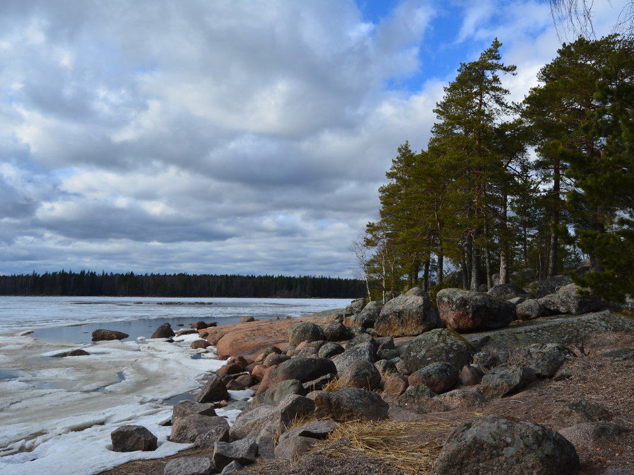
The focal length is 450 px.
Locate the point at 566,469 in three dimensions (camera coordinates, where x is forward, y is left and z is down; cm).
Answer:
(380, -213, 198)

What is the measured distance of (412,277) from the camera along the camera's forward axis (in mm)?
37215

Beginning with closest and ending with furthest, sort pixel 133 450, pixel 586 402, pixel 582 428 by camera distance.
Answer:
pixel 582 428
pixel 586 402
pixel 133 450

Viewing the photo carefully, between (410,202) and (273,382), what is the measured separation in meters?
22.8

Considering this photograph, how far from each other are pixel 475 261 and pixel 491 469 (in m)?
21.8

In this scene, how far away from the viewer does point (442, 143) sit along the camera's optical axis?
2728cm

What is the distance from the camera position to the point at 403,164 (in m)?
37.3

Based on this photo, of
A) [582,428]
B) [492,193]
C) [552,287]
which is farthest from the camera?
[492,193]

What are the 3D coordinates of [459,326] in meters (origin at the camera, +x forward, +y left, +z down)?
(13.59, -4.33, 2.72)

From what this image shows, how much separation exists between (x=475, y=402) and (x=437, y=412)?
0.68 m

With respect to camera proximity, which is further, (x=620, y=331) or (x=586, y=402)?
(x=620, y=331)

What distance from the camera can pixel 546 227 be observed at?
2659cm

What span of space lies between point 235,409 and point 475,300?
24.9ft

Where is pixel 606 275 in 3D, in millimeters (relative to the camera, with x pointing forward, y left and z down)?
(7687, -4988, 652)

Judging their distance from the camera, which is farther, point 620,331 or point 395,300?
point 395,300

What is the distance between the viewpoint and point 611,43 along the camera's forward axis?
18.3 m

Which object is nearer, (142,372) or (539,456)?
(539,456)

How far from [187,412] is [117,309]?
50.2 metres

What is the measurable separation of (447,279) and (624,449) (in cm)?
2785

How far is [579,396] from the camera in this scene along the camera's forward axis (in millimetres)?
6467

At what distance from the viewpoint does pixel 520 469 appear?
3709mm

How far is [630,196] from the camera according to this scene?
303 inches

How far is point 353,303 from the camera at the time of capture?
108ft
